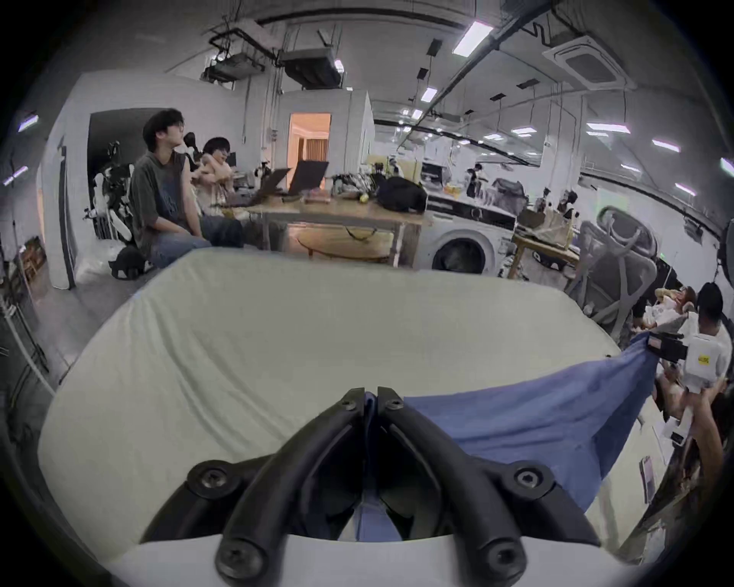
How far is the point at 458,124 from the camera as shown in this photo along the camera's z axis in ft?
19.108

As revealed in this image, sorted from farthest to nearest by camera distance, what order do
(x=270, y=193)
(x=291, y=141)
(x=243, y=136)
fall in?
(x=291, y=141) > (x=243, y=136) > (x=270, y=193)

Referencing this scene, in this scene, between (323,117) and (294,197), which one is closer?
(294,197)

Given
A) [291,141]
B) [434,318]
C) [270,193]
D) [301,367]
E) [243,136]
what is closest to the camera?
[301,367]

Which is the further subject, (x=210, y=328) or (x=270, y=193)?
(x=270, y=193)

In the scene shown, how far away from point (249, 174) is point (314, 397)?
5.898 metres

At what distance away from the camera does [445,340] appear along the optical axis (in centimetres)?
52.2

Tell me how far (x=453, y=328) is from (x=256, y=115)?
6173mm

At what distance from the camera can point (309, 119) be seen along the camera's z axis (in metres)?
4.382

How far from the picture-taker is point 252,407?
30.5cm

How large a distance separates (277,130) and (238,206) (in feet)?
18.480

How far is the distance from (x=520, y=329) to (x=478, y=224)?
28.09 inches

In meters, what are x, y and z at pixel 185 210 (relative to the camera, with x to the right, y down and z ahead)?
(-1.045, -0.483, 0.905)

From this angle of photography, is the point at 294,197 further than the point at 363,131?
No

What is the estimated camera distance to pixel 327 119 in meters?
4.421

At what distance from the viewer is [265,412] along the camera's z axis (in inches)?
11.97

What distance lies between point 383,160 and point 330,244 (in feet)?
20.063

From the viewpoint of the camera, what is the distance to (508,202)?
6.417 ft

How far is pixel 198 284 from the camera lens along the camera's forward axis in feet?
1.887

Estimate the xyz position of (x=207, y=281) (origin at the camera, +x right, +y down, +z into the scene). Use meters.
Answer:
(-0.529, -0.041, 0.596)

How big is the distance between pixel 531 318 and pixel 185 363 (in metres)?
1.031

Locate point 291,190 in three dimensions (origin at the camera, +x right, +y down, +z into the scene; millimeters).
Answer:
(-413, -564, 1056)

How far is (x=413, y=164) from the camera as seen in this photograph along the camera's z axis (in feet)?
20.402
